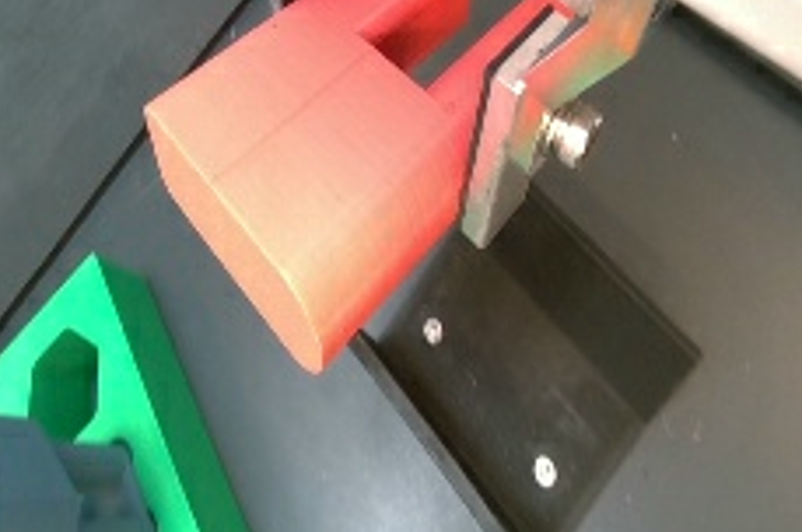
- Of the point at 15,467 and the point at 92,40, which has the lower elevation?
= point at 92,40
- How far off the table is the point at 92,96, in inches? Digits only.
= 1.4
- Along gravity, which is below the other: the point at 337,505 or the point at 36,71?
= point at 337,505
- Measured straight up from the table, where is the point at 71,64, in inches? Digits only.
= 2.0
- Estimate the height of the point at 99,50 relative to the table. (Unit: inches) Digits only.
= 1.7
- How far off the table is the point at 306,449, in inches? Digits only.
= 0.0
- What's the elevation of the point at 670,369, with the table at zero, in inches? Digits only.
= 1.1
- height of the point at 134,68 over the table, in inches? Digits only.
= 1.1
